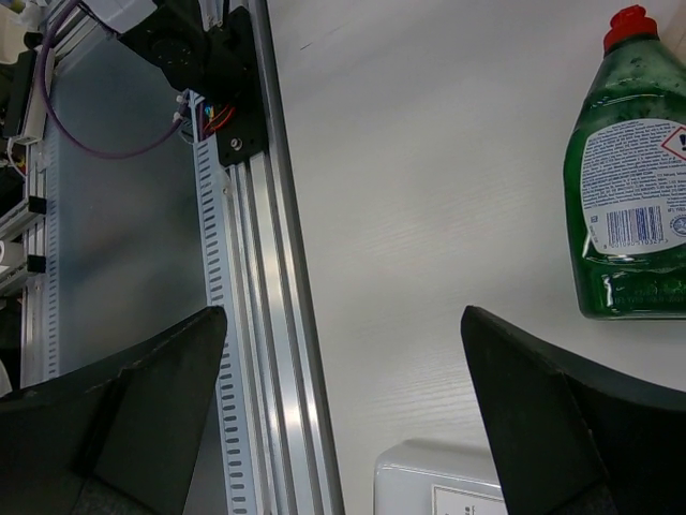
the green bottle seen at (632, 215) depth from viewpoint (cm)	23.8
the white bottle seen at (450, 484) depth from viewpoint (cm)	28.1
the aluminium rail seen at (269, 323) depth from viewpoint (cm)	43.7
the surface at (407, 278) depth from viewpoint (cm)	36.3
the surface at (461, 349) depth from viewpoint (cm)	33.1
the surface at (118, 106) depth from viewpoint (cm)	64.5
